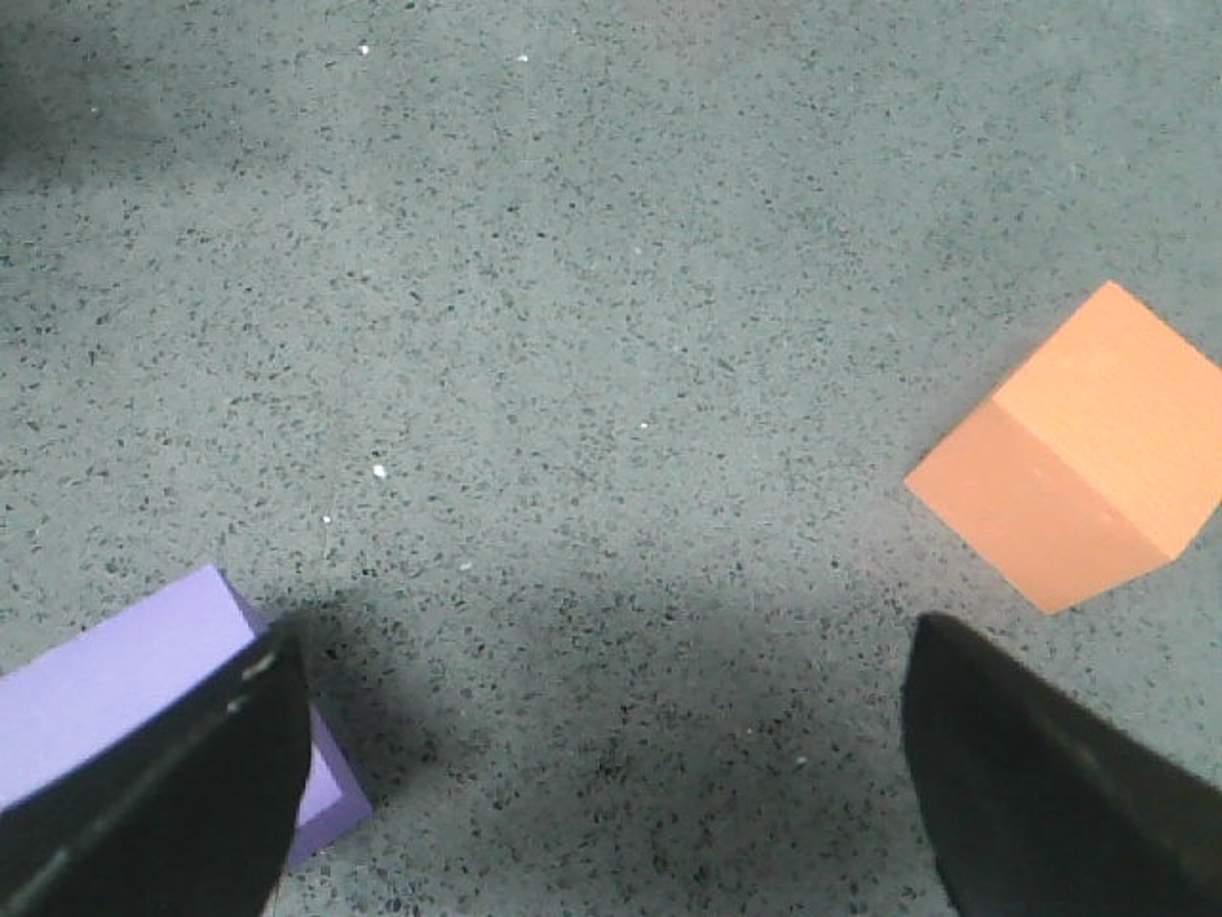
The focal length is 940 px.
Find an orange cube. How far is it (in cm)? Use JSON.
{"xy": [1079, 478], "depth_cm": 24.6}
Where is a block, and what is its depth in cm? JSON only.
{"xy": [86, 692], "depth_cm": 19.5}
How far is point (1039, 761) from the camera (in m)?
0.08
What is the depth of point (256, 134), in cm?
33.0
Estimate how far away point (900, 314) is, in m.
0.33
